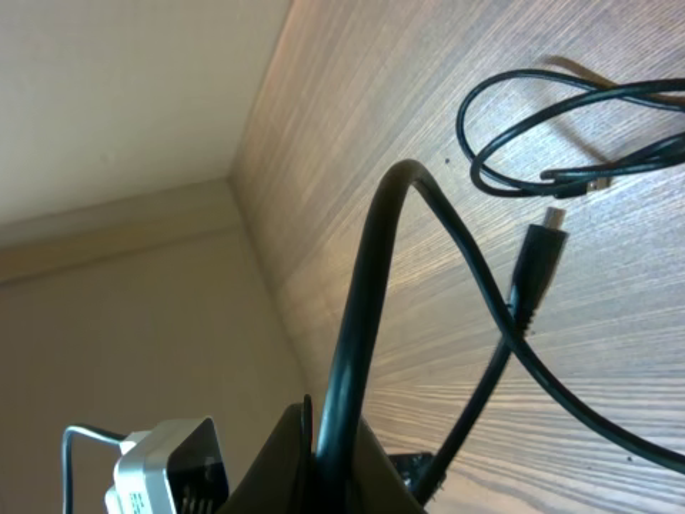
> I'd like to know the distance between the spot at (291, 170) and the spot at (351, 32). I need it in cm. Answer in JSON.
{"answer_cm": 27}
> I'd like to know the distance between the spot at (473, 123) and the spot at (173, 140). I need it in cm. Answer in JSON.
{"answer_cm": 57}
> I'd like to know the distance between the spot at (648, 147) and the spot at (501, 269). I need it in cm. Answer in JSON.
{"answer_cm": 16}
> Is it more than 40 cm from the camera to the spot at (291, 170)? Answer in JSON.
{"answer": true}
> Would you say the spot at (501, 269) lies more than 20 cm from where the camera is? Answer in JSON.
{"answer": true}
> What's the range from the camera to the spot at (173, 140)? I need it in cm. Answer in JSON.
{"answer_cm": 78}
